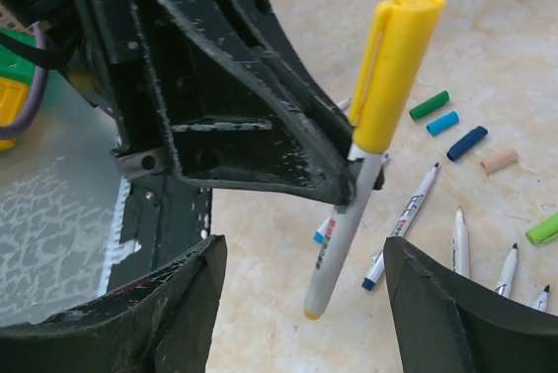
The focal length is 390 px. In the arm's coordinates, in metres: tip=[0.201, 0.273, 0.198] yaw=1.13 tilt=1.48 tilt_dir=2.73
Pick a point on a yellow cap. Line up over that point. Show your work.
Yellow cap: at (405, 20)
Where the gripper would land: (377, 349)
Gap right in the image ≈ 0.045 m
Gap up in the image ≈ 0.011 m
Image right, in the arm's axes = (cos(yaw), sin(yaw)) = (cos(1.13), sin(1.13)) = (0.427, 0.904)
Image up, in the arm's axes = (-sin(yaw), cos(yaw)) = (-0.904, 0.427)
Move = gap right · image right + gap up · image up = 0.045 · (0.427, 0.904) + 0.011 · (-0.904, 0.427) = (0.009, 0.045) m
Goal = tip + move = (0.201, 0.273) + (0.009, 0.045) = (0.210, 0.318) m
Length of the move = √(0.009² + 0.045²) = 0.046 m
Lined up before the move (within 0.02 m)? 0.046 ≥ 0.02, so no
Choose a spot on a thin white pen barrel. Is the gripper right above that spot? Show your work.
Thin white pen barrel: at (346, 220)
Where the gripper would land: (377, 349)
Gap right in the image ≈ 0.019 m, after correcting for the viewing angle (in raw pixels, the point is left of the landing spot)
Gap up in the image ≈ -0.003 m
Image right, in the arm's axes = (cos(yaw), sin(yaw)) = (cos(1.13), sin(1.13)) = (0.427, 0.904)
Image up, in the arm's axes = (-sin(yaw), cos(yaw)) = (-0.904, 0.427)
Move = gap right · image right + gap up · image up = 0.019 · (0.427, 0.904) + (-0.003) · (-0.904, 0.427) = (0.011, 0.016) m
Goal = tip + move = (0.201, 0.273) + (0.011, 0.016) = (0.212, 0.289) m
Length of the move = √(0.011² + 0.016²) = 0.019 m
Lined up (within 0.02 m)? 0.019 < 0.02, so yes
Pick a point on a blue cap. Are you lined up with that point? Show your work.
Blue cap: at (446, 121)
Where the gripper would land: (377, 349)
Gap right in the image ≈ 0.090 m
Gap up in the image ≈ 0.201 m
Image right, in the arm's axes = (cos(yaw), sin(yaw)) = (cos(1.13), sin(1.13)) = (0.427, 0.904)
Image up, in the arm's axes = (-sin(yaw), cos(yaw)) = (-0.904, 0.427)
Move = gap right · image right + gap up · image up = 0.090 · (0.427, 0.904) + 0.201 · (-0.904, 0.427) = (-0.143, 0.167) m
Goal = tip + move = (0.201, 0.273) + (-0.143, 0.167) = (0.058, 0.440) m
Length of the move = √((-0.143)² + 0.167²) = 0.220 m
Lined up (within 0.02 m)? 0.220 ≥ 0.02, so no
